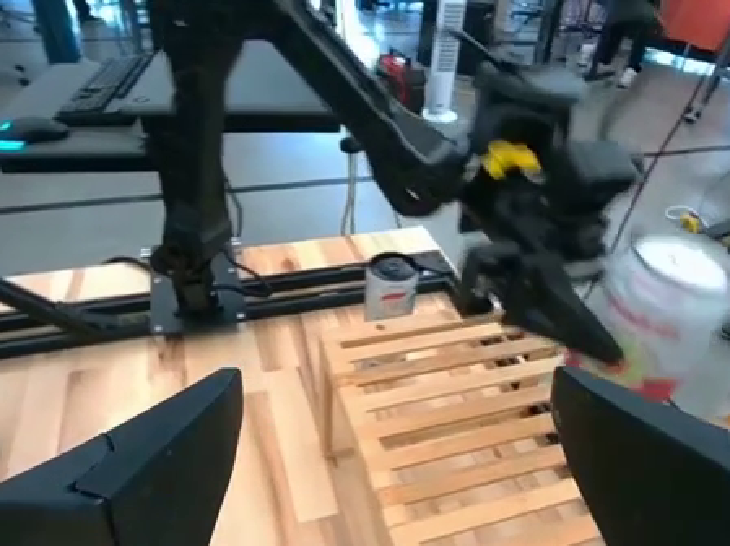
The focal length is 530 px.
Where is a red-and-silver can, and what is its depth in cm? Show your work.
Location: (392, 273)
Endpoints: (366, 286), (415, 286)
Span in pixels = 415 - 366 = 49 px
Real span ≈ 5.3 cm
Distance = focal length × real span / span in pixels = 530 × 5.3 / 49 = 57.3 cm
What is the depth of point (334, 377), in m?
0.428
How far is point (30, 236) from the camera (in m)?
2.355
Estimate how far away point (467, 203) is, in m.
0.441
